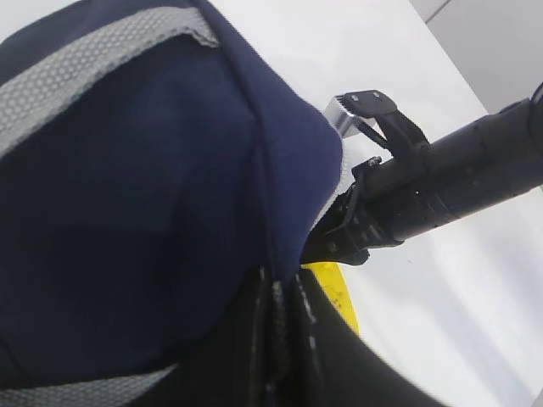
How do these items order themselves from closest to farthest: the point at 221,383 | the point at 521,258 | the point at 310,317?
1. the point at 221,383
2. the point at 310,317
3. the point at 521,258

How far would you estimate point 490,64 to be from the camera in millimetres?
755

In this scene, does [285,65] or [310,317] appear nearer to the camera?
[310,317]

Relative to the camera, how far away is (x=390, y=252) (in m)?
0.463

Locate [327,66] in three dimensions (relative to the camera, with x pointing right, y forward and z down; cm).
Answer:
(7.3, 54.6, -16.1)

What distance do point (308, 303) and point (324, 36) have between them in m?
0.537

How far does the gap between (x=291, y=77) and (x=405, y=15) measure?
0.331 m

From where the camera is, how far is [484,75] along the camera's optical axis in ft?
2.506

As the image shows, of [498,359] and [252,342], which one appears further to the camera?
[498,359]

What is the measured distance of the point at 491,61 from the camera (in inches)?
29.63

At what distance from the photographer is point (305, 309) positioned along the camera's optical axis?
92mm

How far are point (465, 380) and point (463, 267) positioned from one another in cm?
13.2

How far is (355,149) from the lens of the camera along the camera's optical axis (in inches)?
19.84

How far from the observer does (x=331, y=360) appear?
73 mm

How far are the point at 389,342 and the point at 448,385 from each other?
80 mm

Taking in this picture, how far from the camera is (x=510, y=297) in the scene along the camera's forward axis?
53.3 cm

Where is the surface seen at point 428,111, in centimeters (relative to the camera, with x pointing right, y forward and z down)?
(23.4, 62.3, -11.6)

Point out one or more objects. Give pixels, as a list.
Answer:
- navy fabric (153, 170)
